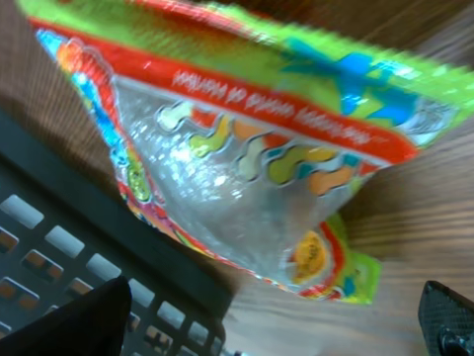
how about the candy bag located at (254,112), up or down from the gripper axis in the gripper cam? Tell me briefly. Up, in its own frame.
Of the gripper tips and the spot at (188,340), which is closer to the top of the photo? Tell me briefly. The gripper tips are nearer the top of the photo than the spot at (188,340).
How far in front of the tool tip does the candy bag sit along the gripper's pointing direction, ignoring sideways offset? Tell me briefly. Looks like 0.7 cm.
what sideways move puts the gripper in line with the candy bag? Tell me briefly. Best guess: 0.5 cm to the left.
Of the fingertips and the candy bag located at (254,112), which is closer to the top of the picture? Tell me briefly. The candy bag located at (254,112) is nearer the top of the picture than the fingertips.
